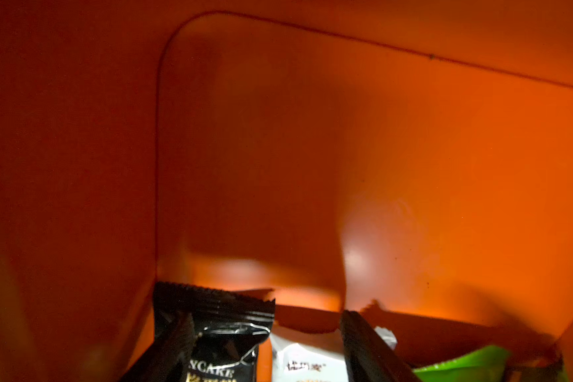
From which side of the photo should a sideways-moving cover start so that the black packet at (233, 319) stays visible longer than the green packet at (467, 376), left or right?
Answer:
Right
Which side edge of the image is the green packet at (467, 376) not nearer to than the white packet at (308, 359), right or left?
Answer:
Left
